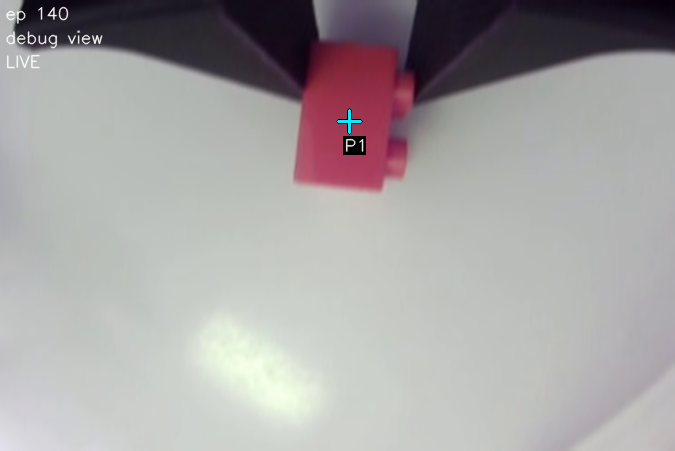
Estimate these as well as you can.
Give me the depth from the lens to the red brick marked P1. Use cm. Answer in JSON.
{"value_cm": 9.5}

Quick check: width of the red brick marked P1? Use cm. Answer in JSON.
{"value_cm": 2.3}

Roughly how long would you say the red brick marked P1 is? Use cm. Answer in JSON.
{"value_cm": 3.5}

